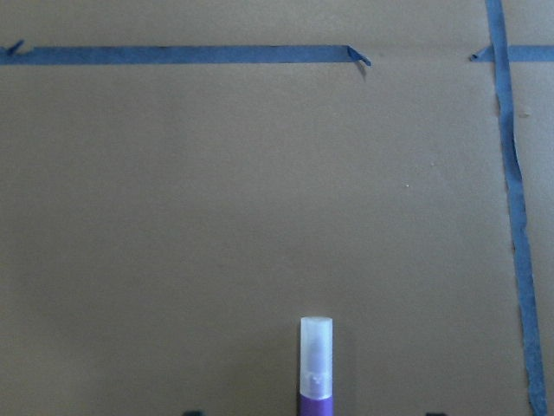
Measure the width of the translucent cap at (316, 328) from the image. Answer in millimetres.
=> Approximately 15 mm
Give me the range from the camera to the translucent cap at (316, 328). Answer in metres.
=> Approximately 0.199 m
